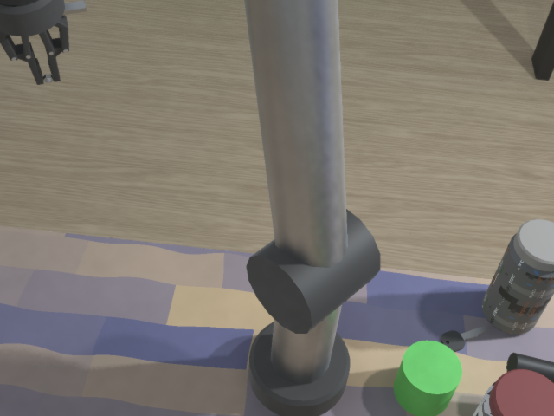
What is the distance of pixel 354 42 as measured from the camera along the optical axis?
2.14 meters

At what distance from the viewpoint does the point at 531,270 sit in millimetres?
707

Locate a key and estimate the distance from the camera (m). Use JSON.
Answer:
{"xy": [460, 339], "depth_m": 0.778}

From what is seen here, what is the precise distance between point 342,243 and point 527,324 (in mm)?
307

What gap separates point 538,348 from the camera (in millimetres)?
779

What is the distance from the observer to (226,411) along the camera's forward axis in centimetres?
71.5

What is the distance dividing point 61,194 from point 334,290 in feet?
4.13

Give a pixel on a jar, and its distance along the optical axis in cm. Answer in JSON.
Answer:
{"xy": [522, 279], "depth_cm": 71.8}

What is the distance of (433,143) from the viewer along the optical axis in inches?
74.08

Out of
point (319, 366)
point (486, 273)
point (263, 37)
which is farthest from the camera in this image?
point (486, 273)

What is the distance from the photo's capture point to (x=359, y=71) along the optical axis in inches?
80.95

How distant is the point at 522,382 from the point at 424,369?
0.11 metres

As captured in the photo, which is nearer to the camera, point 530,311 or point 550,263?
point 550,263

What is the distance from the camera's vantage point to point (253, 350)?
28.39 inches

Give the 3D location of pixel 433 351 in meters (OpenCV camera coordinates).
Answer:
(0.151, 0.138, 0.714)

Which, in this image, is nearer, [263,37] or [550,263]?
[263,37]

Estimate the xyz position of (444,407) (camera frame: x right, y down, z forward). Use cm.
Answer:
(16.3, 19.4, 71.8)

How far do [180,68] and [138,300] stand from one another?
132.6cm

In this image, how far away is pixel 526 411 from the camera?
0.59 metres
